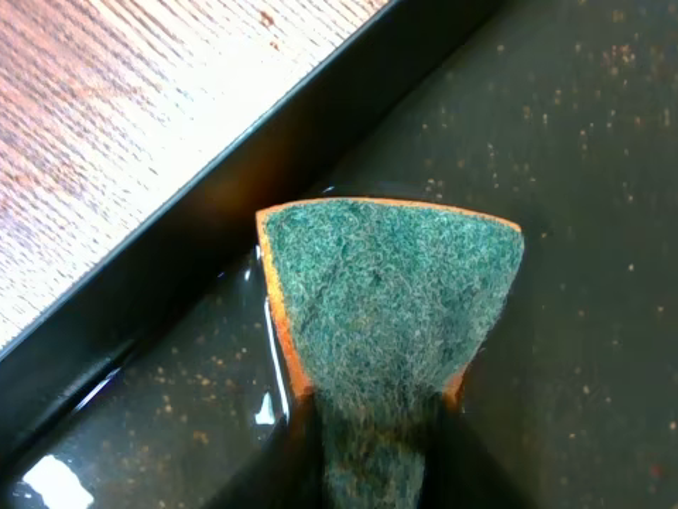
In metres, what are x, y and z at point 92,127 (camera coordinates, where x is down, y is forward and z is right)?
(-0.031, 0.117, -0.060)

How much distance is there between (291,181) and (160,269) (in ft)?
0.11

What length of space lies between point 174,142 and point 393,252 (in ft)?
0.21

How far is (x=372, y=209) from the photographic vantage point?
0.311ft

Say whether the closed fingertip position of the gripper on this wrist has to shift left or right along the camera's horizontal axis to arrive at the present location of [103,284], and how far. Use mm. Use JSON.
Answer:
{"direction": "left", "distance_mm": 45}

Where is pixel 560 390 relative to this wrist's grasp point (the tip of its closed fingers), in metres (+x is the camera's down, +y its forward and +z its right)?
(0.002, 0.022, 0.052)

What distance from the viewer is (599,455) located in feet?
0.38

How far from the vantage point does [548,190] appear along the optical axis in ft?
0.39

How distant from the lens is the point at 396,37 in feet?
0.30

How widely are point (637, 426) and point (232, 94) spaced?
13.9 centimetres

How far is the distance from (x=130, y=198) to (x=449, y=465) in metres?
0.10

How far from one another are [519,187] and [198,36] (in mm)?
92

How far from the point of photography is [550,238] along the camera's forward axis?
0.12 meters

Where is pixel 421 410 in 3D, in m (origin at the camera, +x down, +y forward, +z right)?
(0.028, 0.082, 0.015)

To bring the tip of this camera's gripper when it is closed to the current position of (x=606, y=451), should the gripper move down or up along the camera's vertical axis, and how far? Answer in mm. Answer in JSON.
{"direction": "down", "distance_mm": 19}

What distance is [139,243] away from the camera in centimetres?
7.6

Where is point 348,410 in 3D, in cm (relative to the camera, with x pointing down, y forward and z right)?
(2.8, 8.2, 0.2)

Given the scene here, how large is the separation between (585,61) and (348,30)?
6.6cm

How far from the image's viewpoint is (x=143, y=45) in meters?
0.12

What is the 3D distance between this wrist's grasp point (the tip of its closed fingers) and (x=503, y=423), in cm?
4.3

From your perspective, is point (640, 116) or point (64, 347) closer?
point (64, 347)

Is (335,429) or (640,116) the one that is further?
(640,116)

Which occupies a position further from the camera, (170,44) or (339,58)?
(170,44)

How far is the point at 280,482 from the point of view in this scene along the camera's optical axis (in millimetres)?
61

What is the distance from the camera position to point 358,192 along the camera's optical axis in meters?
0.12
